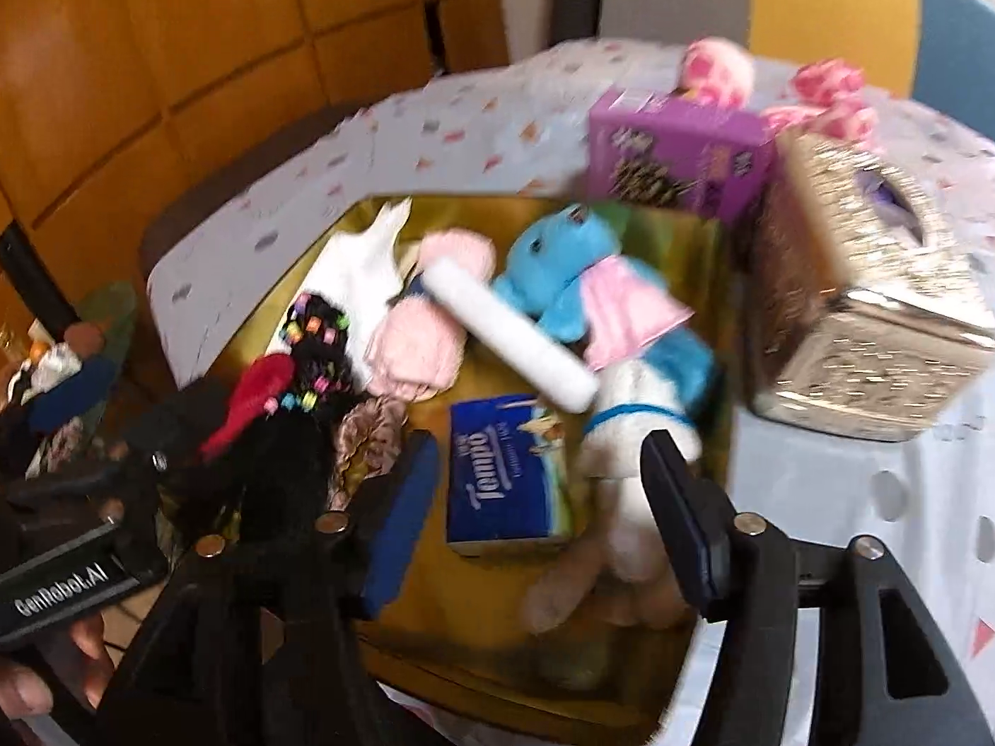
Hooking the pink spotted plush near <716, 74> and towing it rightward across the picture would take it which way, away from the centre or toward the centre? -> away from the centre
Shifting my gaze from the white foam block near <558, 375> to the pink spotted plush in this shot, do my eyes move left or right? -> right
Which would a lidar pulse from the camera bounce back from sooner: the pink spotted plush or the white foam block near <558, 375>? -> the white foam block
